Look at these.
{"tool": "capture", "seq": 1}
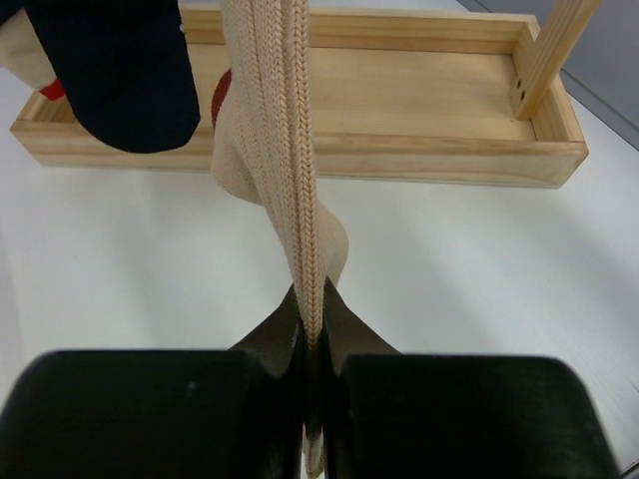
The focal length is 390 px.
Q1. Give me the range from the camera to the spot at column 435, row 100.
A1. I'd estimate 18.5 inches.

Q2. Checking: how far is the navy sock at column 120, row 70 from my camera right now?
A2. Its depth is about 9.2 inches.

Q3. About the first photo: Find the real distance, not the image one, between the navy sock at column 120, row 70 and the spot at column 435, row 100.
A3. Somewhere around 14.1 inches.

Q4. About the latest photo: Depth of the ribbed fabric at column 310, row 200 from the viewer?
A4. I'd say 3.4 inches.

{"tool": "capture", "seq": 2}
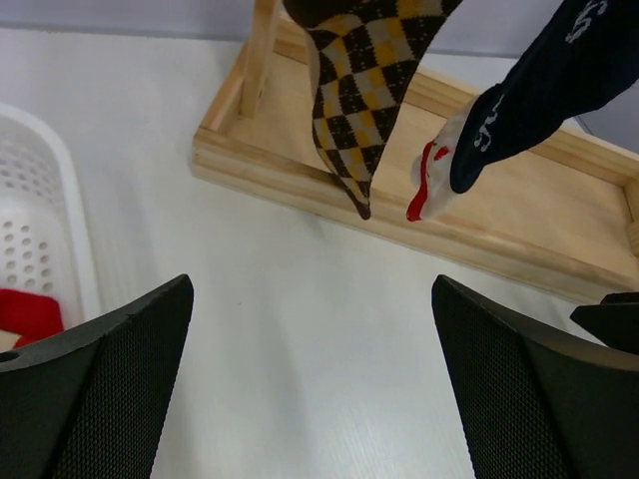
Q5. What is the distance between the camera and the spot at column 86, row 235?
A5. I'd estimate 9.0 inches.

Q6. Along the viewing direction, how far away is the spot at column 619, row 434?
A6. Maybe 2.4 inches.

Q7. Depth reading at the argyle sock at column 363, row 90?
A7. About 9.5 inches.

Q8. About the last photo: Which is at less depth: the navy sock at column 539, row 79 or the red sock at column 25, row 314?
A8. That's the navy sock.

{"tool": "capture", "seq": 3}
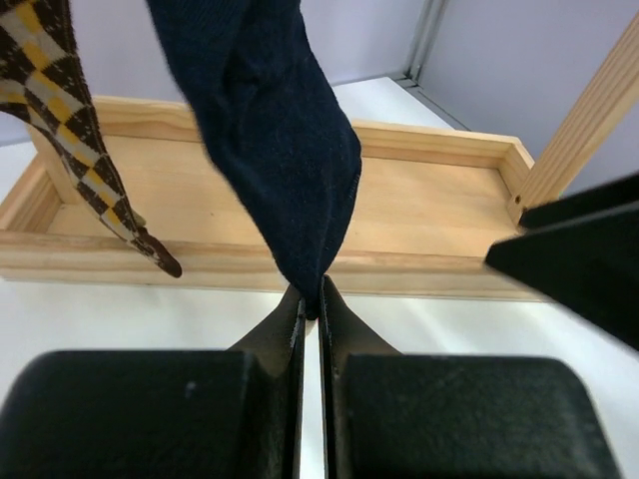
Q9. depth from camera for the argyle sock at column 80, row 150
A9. Estimated at 8.7 inches.

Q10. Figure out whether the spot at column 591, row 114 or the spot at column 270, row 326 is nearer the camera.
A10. The closer one is the spot at column 270, row 326.

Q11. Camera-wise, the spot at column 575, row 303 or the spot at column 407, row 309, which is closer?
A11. Pretty sure it's the spot at column 575, row 303.

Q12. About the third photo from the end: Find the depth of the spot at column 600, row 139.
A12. Roughly 17.6 inches from the viewpoint.

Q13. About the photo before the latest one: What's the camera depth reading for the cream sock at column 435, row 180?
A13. It's 9.3 inches away.

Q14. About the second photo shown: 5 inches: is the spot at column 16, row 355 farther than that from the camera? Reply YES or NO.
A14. NO.

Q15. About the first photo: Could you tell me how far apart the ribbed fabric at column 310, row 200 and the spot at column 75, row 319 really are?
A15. Around 13.3 inches.

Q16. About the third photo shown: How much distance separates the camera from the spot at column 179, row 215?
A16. Roughly 16.4 inches from the viewpoint.

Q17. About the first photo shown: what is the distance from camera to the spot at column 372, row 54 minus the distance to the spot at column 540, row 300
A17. 6.6 inches behind.

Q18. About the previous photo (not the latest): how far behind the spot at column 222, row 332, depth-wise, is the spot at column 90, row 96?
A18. Close to 3.0 inches.

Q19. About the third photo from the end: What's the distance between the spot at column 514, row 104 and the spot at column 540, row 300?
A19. Approximately 9.6 inches.

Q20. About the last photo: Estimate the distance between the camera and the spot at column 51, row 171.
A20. Approximately 14.6 inches.

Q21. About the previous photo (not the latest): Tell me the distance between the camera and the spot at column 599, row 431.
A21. About 2.5 inches from the camera.

